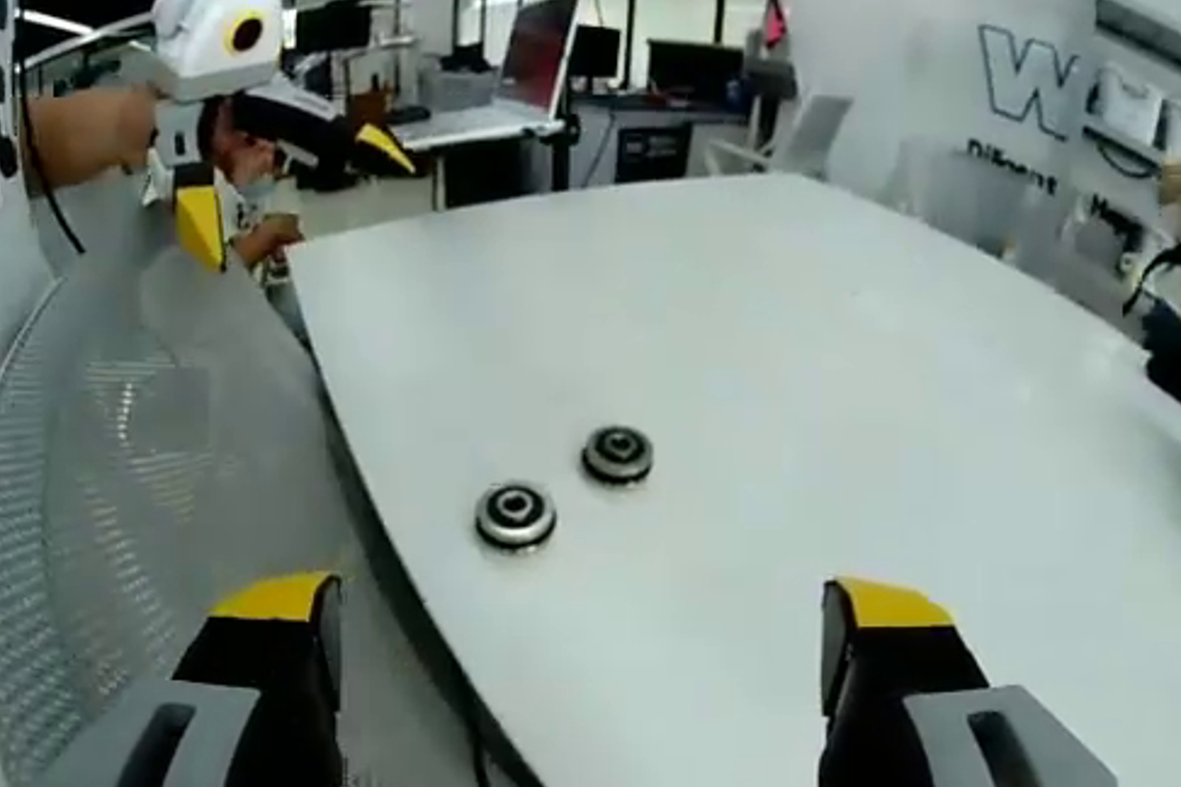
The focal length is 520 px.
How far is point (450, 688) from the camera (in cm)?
19.5
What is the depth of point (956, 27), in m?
1.578
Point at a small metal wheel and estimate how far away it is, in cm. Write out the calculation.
Location: (516, 516)
Edge pixels: (477, 517), (555, 517)
Span in the image = 555 − 477 = 78 px
Actual span ≈ 4.1 cm
Distance = focal length × actual span / span in the image = 520 × 4.1 / 78 = 27.3 cm
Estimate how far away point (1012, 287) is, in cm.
73.5
